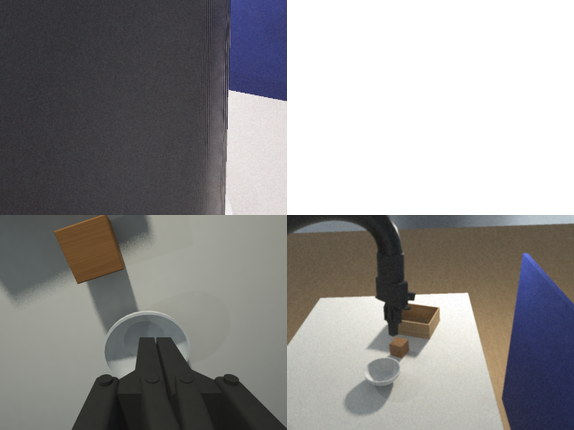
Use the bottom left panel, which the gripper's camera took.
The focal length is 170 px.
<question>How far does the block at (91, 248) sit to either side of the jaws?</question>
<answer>Left by 5.1 cm.</answer>
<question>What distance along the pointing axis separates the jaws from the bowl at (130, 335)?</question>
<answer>Approx. 12.7 cm.</answer>
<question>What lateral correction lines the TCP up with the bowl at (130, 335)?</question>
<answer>Left by 2.2 cm.</answer>
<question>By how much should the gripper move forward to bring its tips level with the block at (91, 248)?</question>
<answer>Approx. 6.9 cm.</answer>
